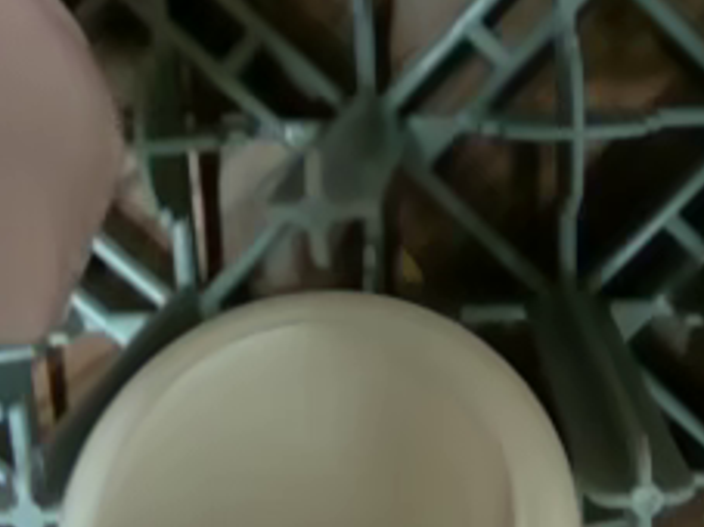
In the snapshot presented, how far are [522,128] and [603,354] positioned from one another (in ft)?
0.14

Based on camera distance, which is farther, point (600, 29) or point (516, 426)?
point (600, 29)

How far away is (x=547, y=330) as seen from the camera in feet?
0.57

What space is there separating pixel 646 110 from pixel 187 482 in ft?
0.35

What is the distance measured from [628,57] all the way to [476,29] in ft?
0.10

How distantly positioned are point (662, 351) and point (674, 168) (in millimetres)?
37

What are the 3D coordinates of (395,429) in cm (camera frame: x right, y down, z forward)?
(0.6, 2.1, 12.9)

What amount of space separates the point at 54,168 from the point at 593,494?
7.6cm

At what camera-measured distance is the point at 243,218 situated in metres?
0.20

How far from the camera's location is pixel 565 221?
183 mm

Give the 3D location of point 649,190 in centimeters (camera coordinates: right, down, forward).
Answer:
(5.7, -1.4, 18.8)

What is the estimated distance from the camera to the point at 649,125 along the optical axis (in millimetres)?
172

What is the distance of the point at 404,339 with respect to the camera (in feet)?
0.44

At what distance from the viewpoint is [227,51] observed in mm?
189

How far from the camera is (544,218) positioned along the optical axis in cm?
19.2

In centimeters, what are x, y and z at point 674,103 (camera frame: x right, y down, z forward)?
(6.0, -3.0, 18.3)

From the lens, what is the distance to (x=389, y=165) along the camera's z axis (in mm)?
183

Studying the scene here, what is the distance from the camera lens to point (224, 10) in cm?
18.6
